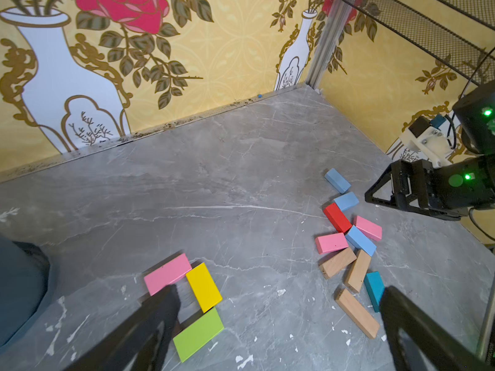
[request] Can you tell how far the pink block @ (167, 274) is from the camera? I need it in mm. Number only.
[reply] 308
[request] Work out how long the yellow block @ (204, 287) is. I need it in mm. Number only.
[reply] 61
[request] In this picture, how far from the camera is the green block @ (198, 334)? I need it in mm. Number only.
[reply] 280
